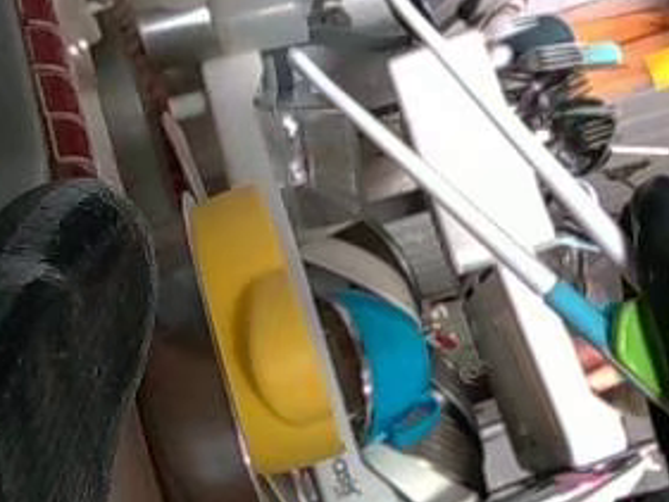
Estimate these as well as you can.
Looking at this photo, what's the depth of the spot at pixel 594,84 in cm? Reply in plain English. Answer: In this image, the depth of the spot at pixel 594,84 is roughly 87.8 cm.
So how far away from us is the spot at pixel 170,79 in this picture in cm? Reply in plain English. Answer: Looking through the camera, the spot at pixel 170,79 is about 93.0 cm away.
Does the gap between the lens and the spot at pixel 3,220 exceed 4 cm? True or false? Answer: true
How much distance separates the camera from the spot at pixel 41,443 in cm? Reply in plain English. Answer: The camera depth at the spot at pixel 41,443 is 7.7 cm.
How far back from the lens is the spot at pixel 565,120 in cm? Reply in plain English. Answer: Seen from the camera, the spot at pixel 565,120 lies at a depth of 84.9 cm.
